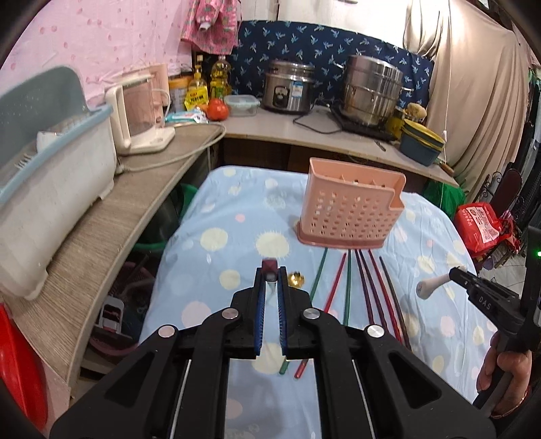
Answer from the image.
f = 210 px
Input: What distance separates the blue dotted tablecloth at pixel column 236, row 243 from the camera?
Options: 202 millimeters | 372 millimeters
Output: 372 millimeters
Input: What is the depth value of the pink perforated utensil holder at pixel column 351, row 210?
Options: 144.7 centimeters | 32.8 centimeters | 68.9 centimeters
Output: 32.8 centimeters
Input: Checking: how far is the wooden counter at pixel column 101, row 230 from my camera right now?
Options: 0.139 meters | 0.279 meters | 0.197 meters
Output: 0.279 meters
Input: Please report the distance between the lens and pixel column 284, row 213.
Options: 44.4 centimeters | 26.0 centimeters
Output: 44.4 centimeters
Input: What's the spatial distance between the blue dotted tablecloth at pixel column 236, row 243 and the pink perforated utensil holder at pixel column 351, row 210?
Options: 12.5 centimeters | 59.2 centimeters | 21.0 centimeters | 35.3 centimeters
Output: 21.0 centimeters
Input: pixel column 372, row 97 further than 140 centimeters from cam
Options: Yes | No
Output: No
